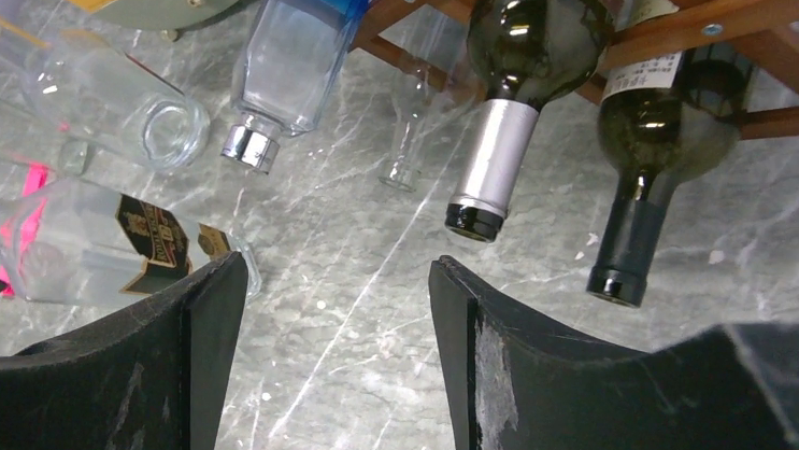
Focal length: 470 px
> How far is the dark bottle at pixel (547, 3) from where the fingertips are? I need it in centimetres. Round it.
17 cm
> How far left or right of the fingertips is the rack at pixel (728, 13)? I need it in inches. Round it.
right by 7 in
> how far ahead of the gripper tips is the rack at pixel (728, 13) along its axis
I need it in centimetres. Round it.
11 cm
